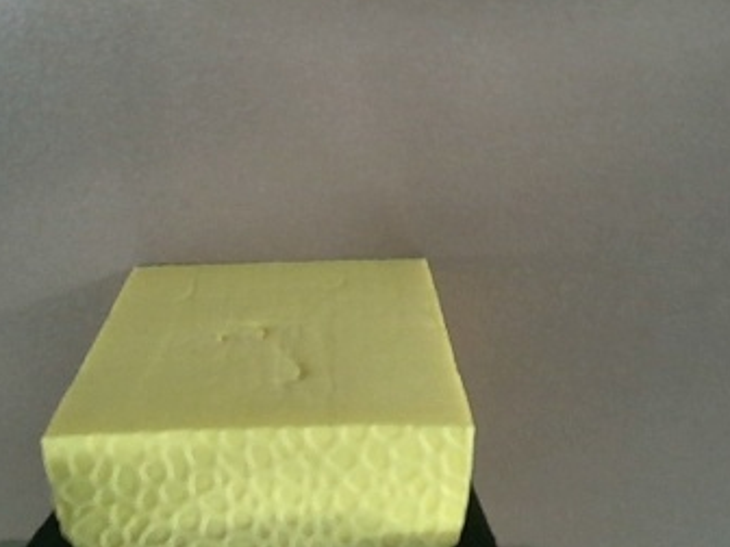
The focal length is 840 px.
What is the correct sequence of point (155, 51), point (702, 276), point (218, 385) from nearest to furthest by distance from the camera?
point (218, 385) < point (155, 51) < point (702, 276)

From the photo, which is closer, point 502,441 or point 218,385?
point 218,385

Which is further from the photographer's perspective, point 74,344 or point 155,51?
point 74,344

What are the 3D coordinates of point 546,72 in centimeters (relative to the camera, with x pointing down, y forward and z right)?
(-3.8, 16.0, 3.4)

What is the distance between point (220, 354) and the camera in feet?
0.457

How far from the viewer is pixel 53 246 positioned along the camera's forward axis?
0.171 meters

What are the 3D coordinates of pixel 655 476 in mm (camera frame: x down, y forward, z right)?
(46, 197, 66)

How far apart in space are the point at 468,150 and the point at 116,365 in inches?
3.07

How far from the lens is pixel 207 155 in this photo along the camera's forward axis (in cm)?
16.4

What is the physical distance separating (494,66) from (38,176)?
92 mm

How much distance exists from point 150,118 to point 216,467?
0.240 feet

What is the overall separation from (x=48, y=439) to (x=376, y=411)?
0.152ft

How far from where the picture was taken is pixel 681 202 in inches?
6.73

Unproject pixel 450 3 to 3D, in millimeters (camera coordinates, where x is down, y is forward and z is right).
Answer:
(-50, 154, 16)

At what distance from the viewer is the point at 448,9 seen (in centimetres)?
15.4

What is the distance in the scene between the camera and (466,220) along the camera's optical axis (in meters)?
0.171

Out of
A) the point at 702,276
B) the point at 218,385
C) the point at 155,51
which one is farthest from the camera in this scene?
the point at 702,276

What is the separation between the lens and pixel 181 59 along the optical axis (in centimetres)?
15.7

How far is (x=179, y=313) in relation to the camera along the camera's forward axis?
0.153 metres

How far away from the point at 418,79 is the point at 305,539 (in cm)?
8.5

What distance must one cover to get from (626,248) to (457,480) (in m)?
0.073

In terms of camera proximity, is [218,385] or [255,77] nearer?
[218,385]

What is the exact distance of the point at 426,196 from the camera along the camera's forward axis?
0.169 m
